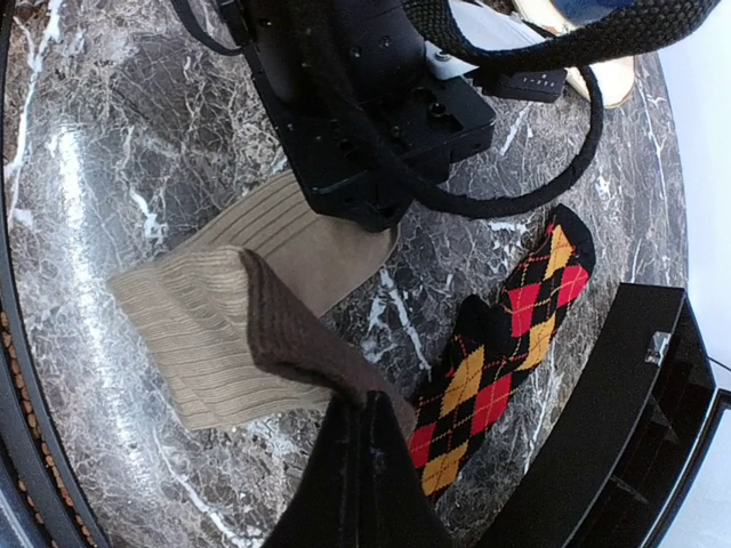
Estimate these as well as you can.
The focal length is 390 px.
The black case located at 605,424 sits 10.9 inches from the camera.
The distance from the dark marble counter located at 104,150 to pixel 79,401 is 5.5 inches.
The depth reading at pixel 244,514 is 2.6 inches.
